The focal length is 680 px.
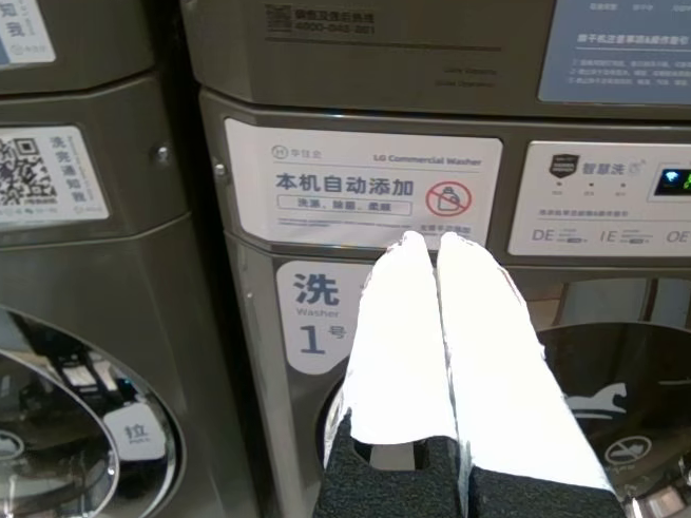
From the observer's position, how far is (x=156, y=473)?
0.811 metres

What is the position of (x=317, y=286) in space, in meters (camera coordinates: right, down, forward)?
(-0.023, 0.022, 0.568)

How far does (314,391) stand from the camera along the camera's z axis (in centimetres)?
67.1

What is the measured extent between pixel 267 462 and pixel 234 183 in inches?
20.10

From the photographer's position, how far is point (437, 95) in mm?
434

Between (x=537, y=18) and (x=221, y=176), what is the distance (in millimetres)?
251

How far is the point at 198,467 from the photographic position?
2.703 ft

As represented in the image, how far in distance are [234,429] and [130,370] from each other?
0.557ft

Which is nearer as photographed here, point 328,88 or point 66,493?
point 328,88

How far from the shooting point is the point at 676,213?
1.605ft

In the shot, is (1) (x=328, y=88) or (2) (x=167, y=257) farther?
(2) (x=167, y=257)

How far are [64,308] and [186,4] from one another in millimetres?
309

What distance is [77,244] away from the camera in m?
0.566

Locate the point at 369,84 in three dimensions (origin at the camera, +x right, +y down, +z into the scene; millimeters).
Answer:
(16, -108, 434)

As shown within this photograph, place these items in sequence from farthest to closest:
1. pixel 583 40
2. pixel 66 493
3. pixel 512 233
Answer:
pixel 66 493 > pixel 512 233 > pixel 583 40

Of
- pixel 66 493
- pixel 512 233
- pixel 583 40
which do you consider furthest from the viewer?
pixel 66 493

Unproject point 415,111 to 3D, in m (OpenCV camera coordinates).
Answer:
(0.045, -0.094, 0.442)

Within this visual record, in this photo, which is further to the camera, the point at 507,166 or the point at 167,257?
the point at 167,257

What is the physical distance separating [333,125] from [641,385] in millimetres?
431

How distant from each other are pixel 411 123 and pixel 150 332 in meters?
0.338

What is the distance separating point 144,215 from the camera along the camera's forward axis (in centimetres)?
55.9

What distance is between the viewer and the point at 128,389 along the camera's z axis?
0.704 metres

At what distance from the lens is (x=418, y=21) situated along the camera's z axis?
40.1 cm
